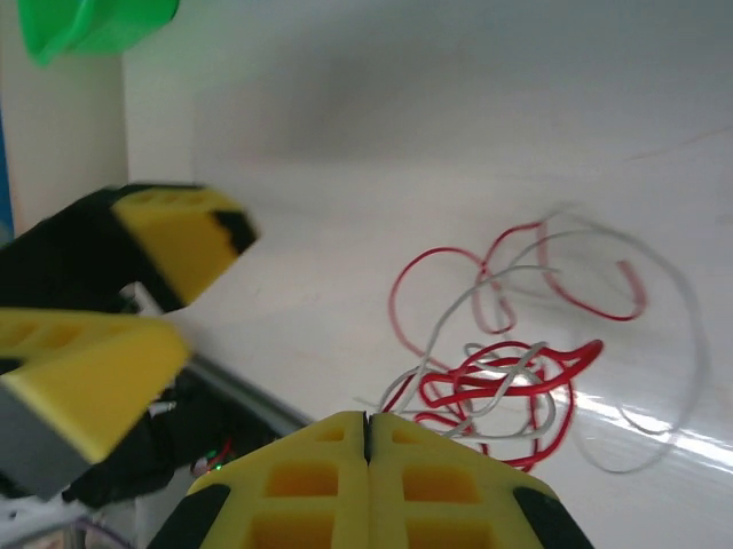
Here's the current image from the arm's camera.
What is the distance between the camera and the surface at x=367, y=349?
Maybe 32.9 centimetres.
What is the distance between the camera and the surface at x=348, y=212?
Depth: 32.7 centimetres.
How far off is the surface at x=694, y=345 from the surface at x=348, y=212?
Straight line: 21.8 centimetres.
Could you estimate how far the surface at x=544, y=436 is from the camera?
Around 24.1 centimetres.
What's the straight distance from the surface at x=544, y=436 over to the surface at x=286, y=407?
24.2 centimetres or so.
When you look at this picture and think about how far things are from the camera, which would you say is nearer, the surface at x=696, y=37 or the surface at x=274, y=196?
The surface at x=696, y=37 is the nearer one.
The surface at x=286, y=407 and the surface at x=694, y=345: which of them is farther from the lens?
That would be the surface at x=286, y=407.
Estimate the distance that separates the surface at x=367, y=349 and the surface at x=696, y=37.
About 25.0 centimetres, straight-line.
